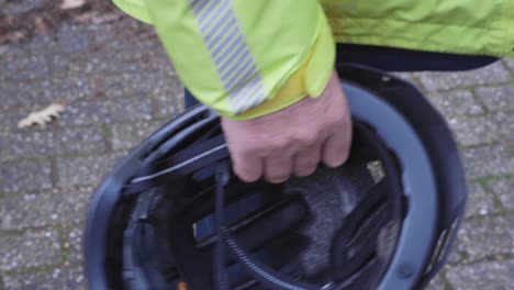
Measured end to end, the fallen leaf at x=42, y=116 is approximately 0.3 feet.
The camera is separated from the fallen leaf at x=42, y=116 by 6.3 feet.
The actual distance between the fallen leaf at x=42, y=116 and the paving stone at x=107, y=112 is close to 0.4 feet.
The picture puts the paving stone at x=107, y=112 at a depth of 6.5 feet.
